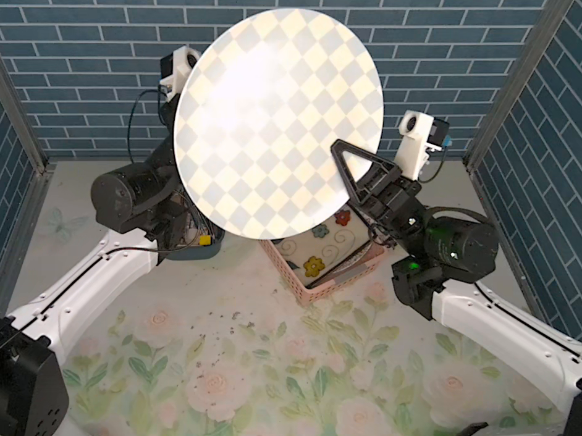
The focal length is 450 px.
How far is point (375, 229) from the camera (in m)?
0.969
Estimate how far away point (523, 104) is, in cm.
107.1
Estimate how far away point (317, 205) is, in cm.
54.8
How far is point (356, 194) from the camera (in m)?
0.541
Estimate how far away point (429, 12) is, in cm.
93.5
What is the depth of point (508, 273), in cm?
102.7
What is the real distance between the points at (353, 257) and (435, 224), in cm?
41.7
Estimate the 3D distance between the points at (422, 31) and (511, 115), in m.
0.341
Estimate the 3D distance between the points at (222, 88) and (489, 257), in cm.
36.3
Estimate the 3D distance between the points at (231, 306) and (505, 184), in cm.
75.1
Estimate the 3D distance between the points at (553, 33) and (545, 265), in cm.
49.5
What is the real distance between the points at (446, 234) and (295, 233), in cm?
17.6
